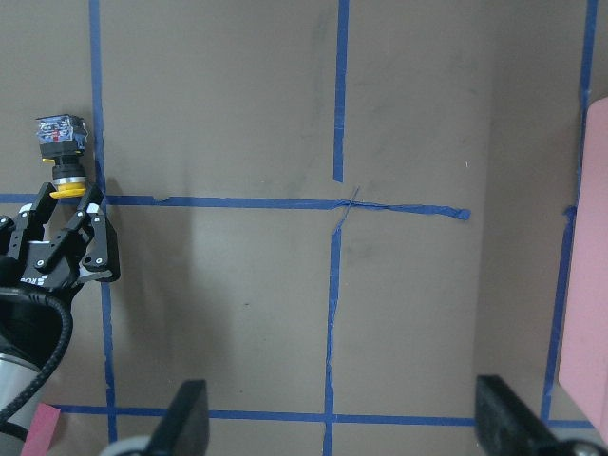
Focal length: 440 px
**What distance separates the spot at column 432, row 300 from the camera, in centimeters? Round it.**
46 cm.

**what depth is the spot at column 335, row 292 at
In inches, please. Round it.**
The spot at column 335, row 292 sits about 18 in away.

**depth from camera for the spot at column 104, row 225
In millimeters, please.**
The camera is 384 mm from the spot at column 104, row 225.

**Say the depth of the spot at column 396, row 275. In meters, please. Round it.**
The depth is 0.46 m.

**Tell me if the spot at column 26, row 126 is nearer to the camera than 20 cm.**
no

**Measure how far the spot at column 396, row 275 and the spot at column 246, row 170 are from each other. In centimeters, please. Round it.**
approx 19 cm

